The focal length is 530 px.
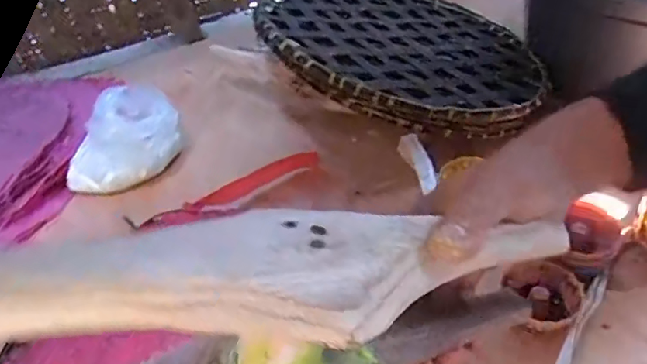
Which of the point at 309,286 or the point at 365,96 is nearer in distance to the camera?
the point at 309,286

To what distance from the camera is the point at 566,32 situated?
0.566m

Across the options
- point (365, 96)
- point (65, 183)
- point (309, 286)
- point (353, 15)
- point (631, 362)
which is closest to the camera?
point (309, 286)

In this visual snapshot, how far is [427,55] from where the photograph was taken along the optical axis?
612 mm

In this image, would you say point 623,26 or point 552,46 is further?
point 552,46

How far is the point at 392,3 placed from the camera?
713 millimetres

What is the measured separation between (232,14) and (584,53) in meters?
0.686

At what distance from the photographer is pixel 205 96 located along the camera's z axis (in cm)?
72.0

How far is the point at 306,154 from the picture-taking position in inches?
22.32

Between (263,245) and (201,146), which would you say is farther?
(201,146)

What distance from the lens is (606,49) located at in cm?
54.7

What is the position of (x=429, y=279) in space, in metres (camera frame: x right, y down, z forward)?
(0.041, 0.037, 0.204)

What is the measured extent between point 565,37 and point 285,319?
0.527 m

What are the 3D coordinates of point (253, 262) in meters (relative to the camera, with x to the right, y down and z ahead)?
(-0.023, 0.026, 0.173)

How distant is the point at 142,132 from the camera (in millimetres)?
560

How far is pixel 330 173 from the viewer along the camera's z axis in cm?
56.8

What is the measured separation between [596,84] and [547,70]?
0.187 ft

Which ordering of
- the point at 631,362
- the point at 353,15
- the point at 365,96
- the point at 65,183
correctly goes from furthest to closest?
1. the point at 353,15
2. the point at 65,183
3. the point at 365,96
4. the point at 631,362

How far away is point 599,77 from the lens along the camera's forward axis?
581mm

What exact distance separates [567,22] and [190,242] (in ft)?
1.702

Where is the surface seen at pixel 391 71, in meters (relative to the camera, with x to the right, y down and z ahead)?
(0.070, -0.115, 0.550)

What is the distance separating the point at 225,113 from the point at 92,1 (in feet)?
1.391
